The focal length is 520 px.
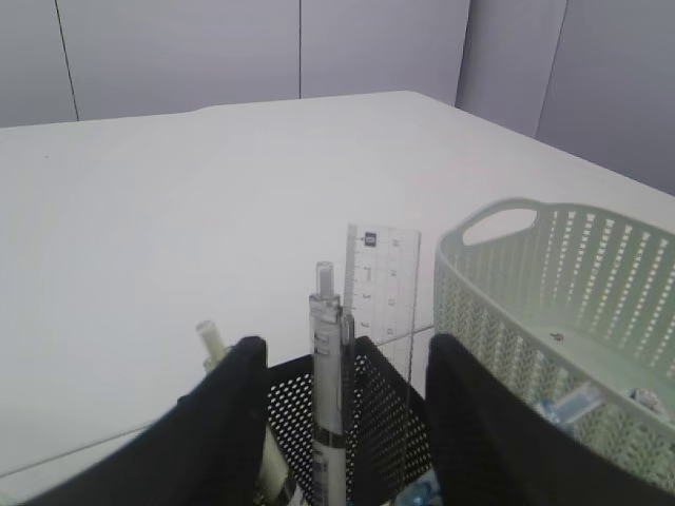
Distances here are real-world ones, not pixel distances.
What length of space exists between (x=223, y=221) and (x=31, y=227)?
0.169m

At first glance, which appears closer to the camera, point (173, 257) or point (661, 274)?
point (661, 274)

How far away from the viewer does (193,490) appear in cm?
6.6

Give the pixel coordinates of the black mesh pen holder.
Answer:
(380,422)

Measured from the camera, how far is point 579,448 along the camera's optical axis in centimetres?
7.5

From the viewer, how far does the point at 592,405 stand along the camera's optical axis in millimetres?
209

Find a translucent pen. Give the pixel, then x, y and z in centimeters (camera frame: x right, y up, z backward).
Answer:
(324,368), at (-0.5, -4.5, -17.5)

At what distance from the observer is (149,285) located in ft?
1.327

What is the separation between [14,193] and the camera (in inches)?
20.88

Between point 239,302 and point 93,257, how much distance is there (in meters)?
0.140

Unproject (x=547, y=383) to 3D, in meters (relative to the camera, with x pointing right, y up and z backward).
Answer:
(0.091, -0.064, -0.226)

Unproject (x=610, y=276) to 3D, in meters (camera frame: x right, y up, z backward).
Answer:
(0.184, -0.028, -0.353)

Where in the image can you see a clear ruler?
(382, 279)

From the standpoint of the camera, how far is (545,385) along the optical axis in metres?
0.227

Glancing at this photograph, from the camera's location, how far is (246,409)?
97 millimetres

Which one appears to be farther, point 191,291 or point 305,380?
point 191,291

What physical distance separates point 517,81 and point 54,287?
97.6 centimetres

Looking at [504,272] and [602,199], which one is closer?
[504,272]

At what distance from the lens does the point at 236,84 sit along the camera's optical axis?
3.195ft

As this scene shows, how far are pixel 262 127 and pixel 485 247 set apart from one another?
508mm
